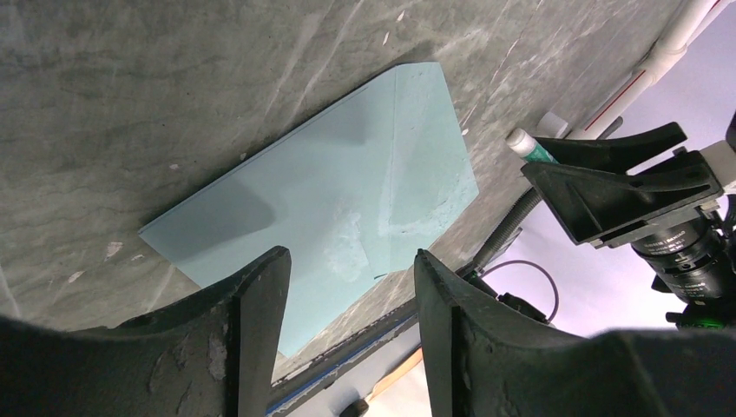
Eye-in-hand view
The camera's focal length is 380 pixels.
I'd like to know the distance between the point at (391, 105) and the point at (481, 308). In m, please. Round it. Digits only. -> 0.11
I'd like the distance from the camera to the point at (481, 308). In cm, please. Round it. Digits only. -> 9
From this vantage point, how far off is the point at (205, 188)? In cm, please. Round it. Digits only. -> 12
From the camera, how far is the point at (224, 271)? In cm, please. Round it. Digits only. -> 16
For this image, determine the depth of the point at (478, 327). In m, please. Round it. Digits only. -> 0.07
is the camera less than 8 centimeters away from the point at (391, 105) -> No.
